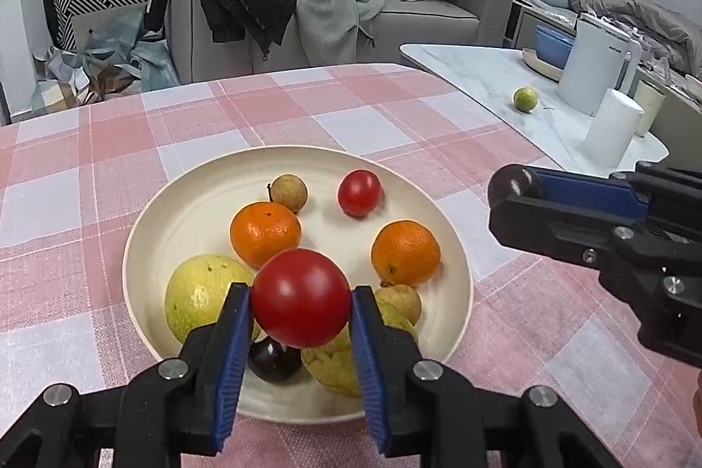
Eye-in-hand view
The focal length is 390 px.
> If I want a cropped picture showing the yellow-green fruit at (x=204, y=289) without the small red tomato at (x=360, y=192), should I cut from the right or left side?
Right.
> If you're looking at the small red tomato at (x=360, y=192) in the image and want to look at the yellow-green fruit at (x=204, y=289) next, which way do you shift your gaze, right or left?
Left.
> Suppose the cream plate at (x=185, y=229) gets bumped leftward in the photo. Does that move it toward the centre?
No.
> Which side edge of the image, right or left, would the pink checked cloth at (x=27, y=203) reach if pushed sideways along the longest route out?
Right.
